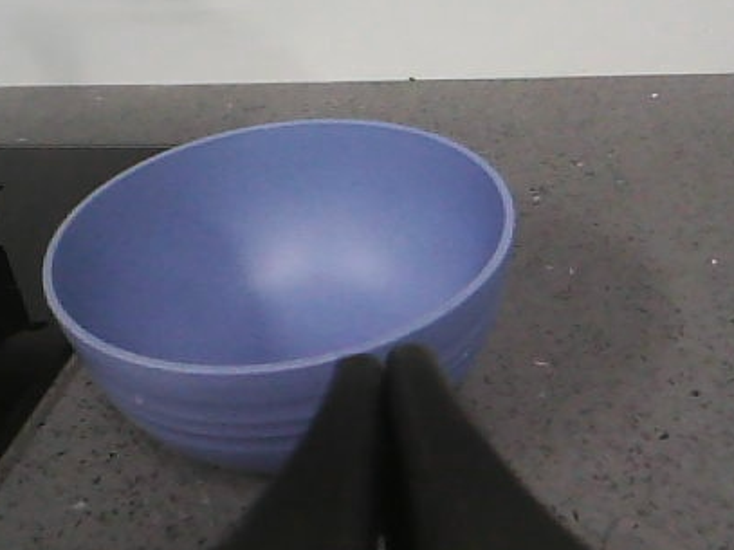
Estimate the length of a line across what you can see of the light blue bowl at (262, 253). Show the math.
True size: about 14.3 cm
Edge pixels: (90, 372), (498, 176)
Size in pixels = sqrt((498 - 90)^2 + (372 - 176)^2) = 453 px
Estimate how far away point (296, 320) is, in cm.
33.6
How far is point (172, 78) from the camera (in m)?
0.602
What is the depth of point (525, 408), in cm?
30.5
